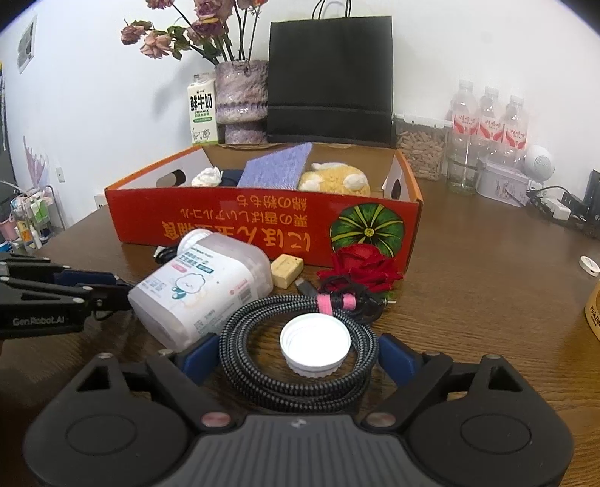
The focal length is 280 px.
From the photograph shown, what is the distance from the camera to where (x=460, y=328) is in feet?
0.587

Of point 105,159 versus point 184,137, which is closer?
point 184,137

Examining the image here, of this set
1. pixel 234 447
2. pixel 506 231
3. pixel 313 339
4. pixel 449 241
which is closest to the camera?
pixel 234 447

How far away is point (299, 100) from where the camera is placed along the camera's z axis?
1.702 feet

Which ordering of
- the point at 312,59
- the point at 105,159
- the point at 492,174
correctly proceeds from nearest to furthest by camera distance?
the point at 492,174, the point at 312,59, the point at 105,159

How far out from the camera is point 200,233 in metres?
0.223

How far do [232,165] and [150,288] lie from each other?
0.344 m

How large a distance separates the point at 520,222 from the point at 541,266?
0.142 m

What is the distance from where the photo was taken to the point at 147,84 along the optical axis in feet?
2.374

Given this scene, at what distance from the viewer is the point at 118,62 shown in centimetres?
70.7

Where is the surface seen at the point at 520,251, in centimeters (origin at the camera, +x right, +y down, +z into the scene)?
(28.2, 0.2, 27.9)

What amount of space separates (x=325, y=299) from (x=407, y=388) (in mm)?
108

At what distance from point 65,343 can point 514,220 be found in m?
0.592

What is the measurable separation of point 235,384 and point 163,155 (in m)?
0.918

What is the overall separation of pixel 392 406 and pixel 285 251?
0.195m

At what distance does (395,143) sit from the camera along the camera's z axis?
50.1cm

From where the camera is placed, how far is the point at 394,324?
0.187 metres

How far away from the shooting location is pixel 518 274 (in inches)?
9.24

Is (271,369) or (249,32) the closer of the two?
(271,369)

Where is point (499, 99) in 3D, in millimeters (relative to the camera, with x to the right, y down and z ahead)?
(429, -328, 437)

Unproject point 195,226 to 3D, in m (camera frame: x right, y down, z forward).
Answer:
(-0.100, -0.017, 0.256)

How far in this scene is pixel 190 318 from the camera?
138mm
